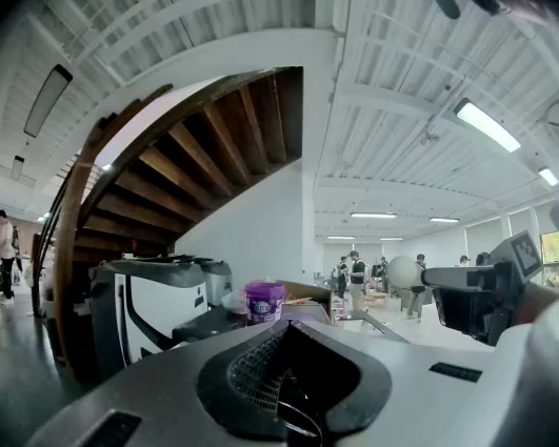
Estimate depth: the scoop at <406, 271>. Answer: around 0.18 m
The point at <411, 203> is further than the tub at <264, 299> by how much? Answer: around 2.63 m
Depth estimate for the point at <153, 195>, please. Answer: around 1.26 m
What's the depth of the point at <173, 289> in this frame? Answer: around 0.67 m
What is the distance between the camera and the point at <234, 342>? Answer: around 0.07 m
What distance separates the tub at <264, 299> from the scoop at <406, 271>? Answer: around 0.50 m
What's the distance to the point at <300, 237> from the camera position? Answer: around 1.91 m
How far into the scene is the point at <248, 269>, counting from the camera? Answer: around 1.85 m
